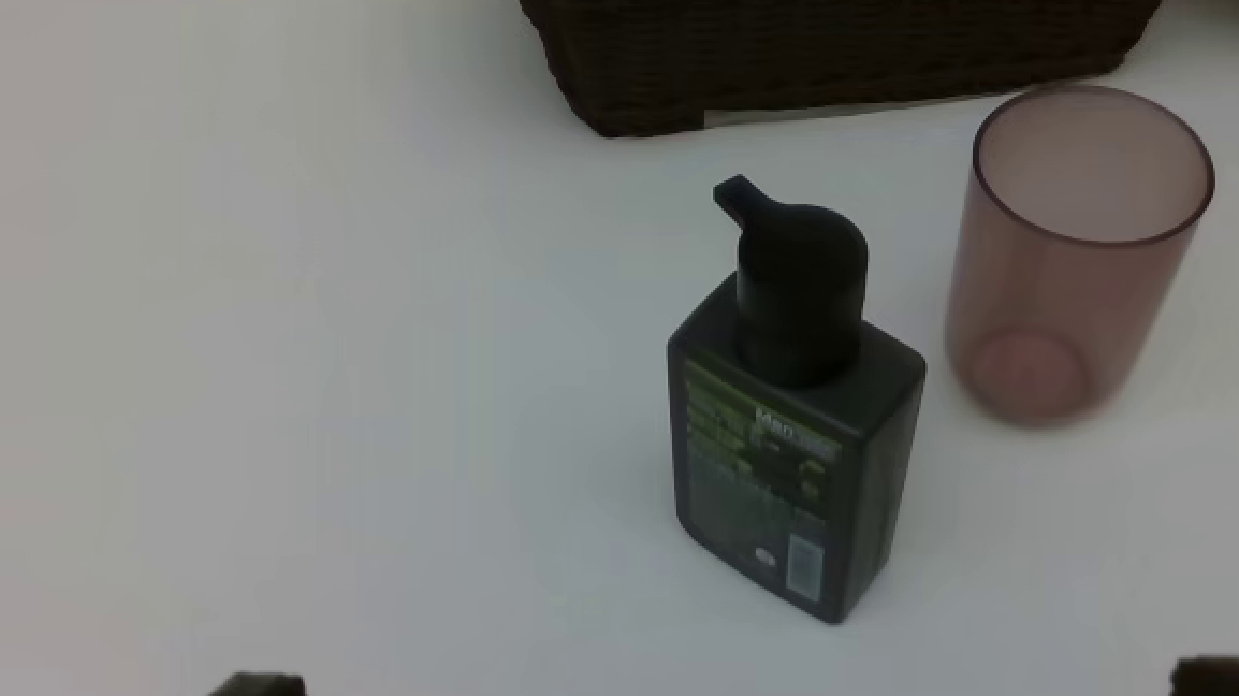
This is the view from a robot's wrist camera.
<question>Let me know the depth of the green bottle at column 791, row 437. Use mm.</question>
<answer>332</answer>
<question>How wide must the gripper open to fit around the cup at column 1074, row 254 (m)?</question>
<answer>0.065</answer>
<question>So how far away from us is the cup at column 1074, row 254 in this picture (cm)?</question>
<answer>36.2</answer>
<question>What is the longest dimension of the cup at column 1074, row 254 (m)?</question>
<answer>0.111</answer>
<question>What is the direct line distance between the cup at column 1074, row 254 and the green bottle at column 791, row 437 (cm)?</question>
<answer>9.9</answer>
